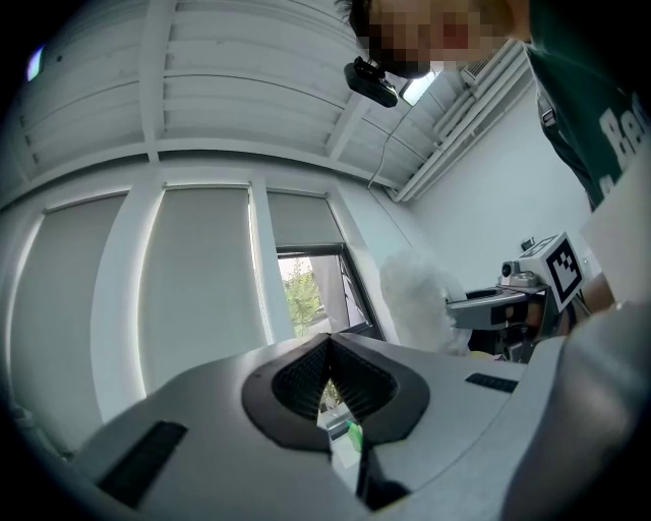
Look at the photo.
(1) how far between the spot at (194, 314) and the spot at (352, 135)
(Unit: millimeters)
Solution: 2088 millimeters.
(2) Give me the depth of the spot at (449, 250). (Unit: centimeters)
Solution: 187.1 centimeters.
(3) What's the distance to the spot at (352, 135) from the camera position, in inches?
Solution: 55.6 inches.
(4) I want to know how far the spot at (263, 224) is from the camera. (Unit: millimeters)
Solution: 920 millimeters.
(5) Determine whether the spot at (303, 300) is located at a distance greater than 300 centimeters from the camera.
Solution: No.
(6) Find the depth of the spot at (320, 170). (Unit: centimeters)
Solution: 159.3 centimeters.
